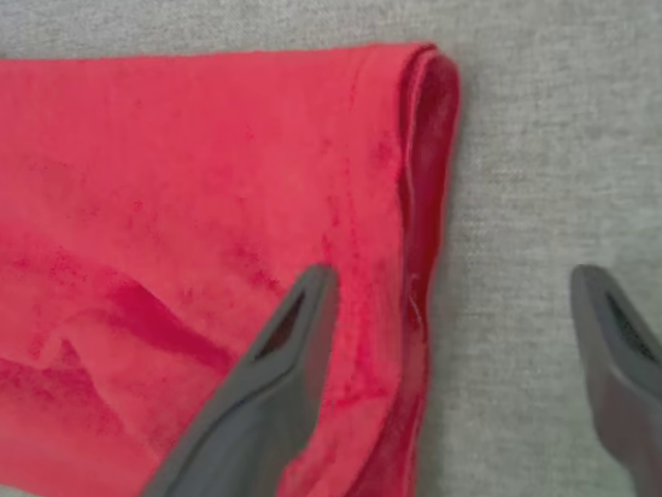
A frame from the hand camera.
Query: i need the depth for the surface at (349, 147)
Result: 13.1 cm
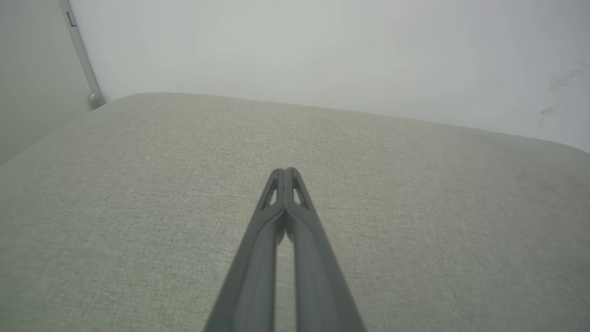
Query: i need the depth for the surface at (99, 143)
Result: 30.2 cm
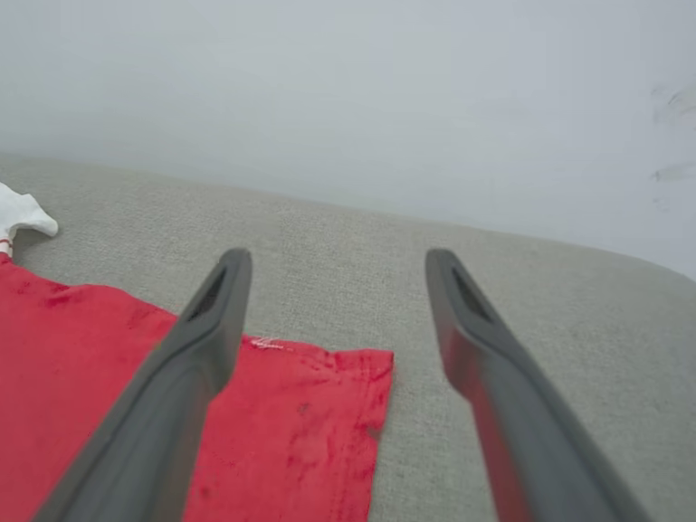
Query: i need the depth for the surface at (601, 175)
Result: 56.3 cm
